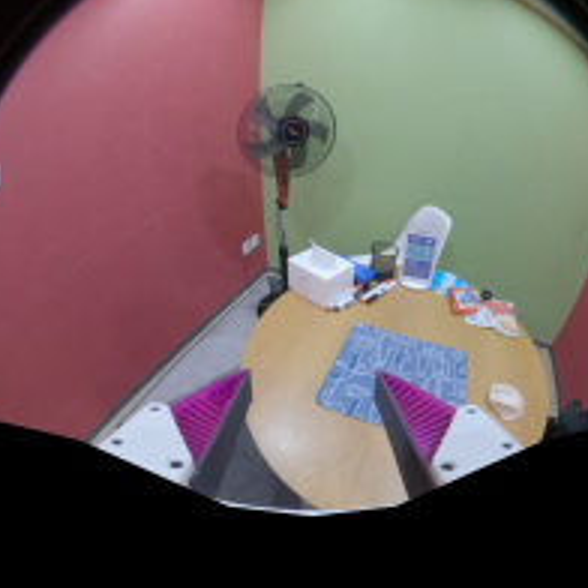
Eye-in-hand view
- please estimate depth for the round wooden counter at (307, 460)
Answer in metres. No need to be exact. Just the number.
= 0.4
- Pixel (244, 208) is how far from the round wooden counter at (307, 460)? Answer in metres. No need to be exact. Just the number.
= 1.6
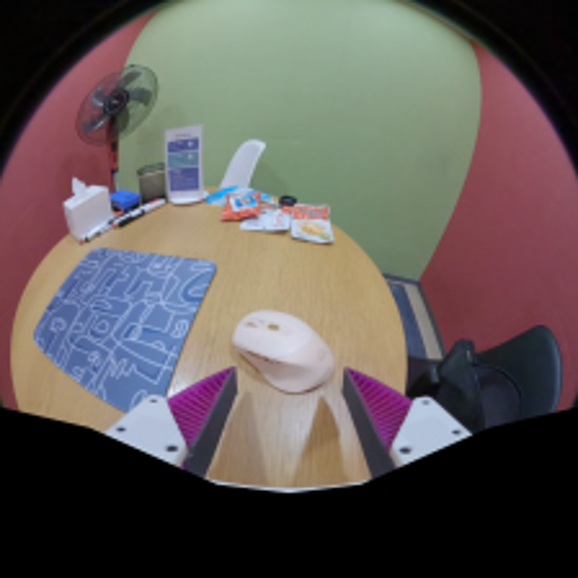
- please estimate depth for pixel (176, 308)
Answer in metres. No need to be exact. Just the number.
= 0.3
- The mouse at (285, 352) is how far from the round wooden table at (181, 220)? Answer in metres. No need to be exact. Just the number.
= 0.4
